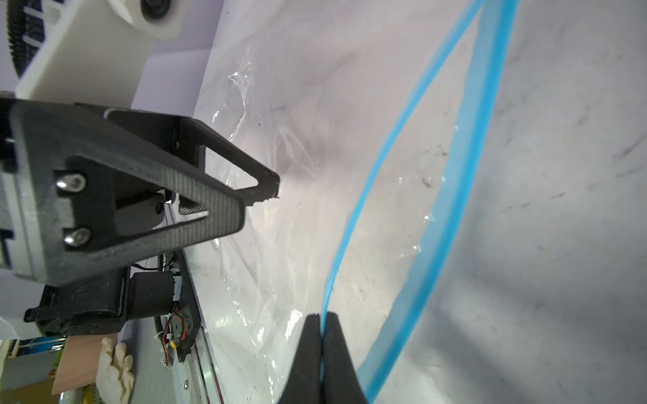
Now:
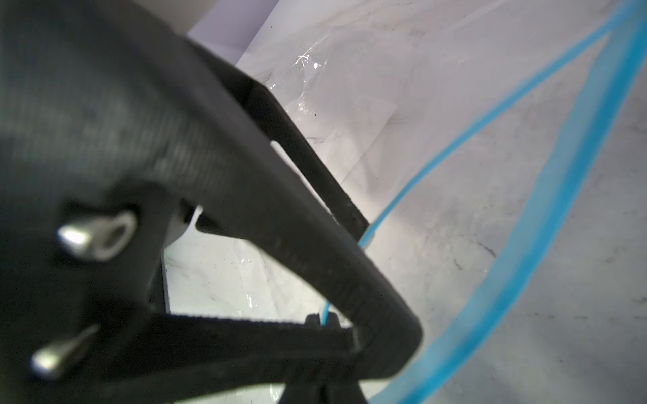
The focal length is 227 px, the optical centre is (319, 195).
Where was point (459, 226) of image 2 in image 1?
[422, 143]
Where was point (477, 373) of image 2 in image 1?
[459, 287]
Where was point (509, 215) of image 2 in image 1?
[469, 113]
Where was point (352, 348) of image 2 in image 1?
moved
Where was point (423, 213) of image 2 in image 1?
[386, 143]
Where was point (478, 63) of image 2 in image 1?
out of view
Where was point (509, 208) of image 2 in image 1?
[469, 104]
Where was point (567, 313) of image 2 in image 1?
[543, 196]
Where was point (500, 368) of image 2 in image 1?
[481, 276]
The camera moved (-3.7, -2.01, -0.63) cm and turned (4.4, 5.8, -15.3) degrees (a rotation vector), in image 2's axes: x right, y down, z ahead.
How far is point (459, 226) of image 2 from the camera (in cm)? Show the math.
Same point in image 1: (422, 143)
Lens distortion: small
Without the rotation = (422, 143) rotated by (-4.4, -5.8, 15.3) degrees = (402, 187)
Shift in x = 402 - 459 = -57 px
Pixels from centre = 402 - 319 = 83 px
Depth = (focal length × move right - pixels from centre × move ahead) / shift = (227 × (-3.7) - 83 × (-0.63)) / (-57) = (-839.9 - (-52.29)) / (-57) = -787.61 / (-57) = 13.8 cm
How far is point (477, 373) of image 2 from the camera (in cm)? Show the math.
Same point in image 1: (459, 287)
Lens distortion: small, but non-square pixels can throw off triangulation
Depth ≈ 10.9 cm
